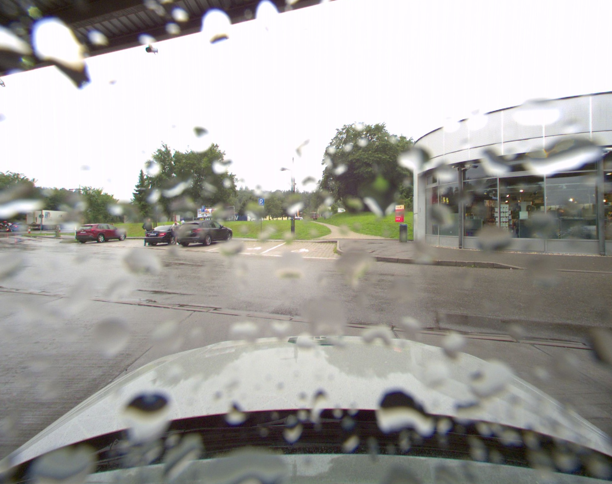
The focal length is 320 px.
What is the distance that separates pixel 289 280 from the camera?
26.4ft

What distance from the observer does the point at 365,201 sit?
49.5 metres

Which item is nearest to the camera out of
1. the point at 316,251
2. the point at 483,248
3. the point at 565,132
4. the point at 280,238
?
the point at 565,132

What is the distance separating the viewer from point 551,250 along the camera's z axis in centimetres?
1148

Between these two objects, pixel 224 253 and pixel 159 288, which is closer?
pixel 159 288

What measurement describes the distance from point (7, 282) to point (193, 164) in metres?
45.9

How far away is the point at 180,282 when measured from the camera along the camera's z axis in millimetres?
7940

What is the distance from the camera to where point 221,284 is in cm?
771

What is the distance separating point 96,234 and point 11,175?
5038cm

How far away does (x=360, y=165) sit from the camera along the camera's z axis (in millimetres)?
40637

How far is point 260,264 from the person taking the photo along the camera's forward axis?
10988 millimetres

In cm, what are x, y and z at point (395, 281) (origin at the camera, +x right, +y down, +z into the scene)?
(218, 93, 782)

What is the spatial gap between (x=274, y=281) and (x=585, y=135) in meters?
11.5

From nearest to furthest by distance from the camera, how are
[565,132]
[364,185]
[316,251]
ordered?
[565,132] → [316,251] → [364,185]

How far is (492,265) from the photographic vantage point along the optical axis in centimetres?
942

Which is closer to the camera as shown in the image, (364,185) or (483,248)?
(483,248)

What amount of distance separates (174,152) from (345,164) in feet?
109

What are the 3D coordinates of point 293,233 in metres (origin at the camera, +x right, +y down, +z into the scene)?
(-0.95, -0.65, 23.39)

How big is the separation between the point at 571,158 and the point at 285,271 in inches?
478

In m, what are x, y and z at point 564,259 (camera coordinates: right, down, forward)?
(8.17, 0.53, 10.03)

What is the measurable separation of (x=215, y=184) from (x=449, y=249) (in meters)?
45.4

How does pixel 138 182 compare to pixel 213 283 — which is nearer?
pixel 213 283

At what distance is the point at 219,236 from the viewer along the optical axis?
864 inches
